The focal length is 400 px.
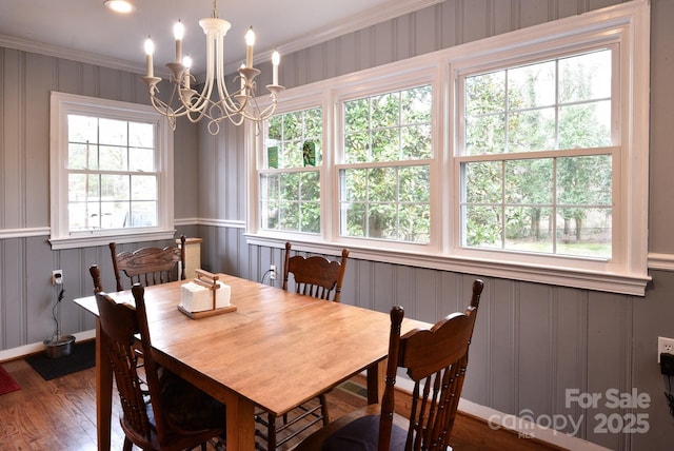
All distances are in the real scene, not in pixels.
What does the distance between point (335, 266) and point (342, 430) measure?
968 millimetres

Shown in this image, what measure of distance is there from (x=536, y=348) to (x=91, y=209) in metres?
3.72

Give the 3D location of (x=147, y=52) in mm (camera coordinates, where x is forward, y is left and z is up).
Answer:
(1750, 818, 750)

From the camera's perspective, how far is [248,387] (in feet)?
3.84

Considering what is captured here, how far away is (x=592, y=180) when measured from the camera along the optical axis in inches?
80.0

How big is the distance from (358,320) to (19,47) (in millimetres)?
3469

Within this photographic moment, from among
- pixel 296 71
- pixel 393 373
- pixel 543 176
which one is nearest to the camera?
pixel 393 373

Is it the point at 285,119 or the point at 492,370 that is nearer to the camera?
the point at 492,370

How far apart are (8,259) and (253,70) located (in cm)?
292

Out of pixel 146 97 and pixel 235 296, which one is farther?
pixel 146 97

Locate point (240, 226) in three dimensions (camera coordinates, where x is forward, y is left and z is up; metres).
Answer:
(3.90, 0.93, -0.01)

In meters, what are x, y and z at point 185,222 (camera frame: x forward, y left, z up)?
(4.32, 1.62, 0.03)

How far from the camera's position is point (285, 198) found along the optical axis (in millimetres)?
3549

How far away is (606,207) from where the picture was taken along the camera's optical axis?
1988 millimetres

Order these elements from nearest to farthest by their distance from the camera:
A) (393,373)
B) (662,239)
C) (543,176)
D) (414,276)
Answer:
1. (393,373)
2. (662,239)
3. (543,176)
4. (414,276)

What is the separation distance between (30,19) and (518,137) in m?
3.35

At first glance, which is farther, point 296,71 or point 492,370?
point 296,71

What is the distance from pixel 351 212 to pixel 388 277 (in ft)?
1.95

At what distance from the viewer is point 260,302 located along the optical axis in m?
2.07

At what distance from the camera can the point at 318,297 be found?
2.35m

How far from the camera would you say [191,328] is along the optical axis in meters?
1.67

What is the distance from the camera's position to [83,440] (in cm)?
218

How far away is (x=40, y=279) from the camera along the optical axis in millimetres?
3385
